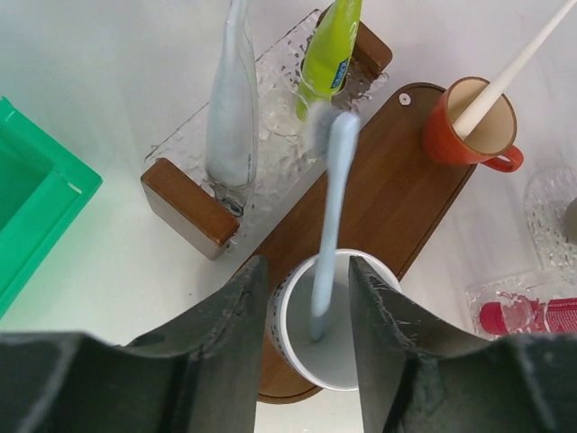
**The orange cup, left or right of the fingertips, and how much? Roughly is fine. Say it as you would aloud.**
Fourteen centimetres to the right.

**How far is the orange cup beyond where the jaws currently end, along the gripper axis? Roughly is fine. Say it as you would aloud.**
Fifteen centimetres.

